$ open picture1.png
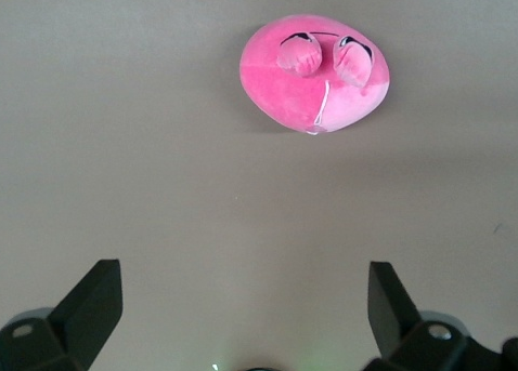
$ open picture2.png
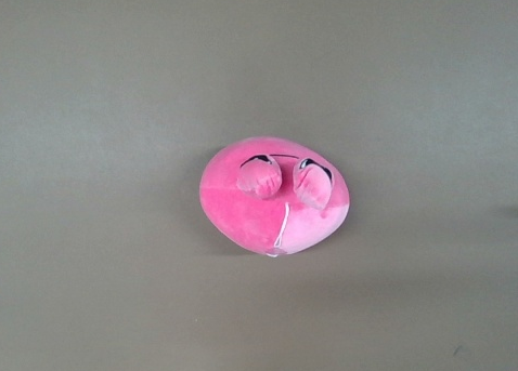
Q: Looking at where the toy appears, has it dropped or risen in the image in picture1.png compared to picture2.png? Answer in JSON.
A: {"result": "risen"}
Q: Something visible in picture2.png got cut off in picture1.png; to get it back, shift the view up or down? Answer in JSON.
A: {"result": "up"}
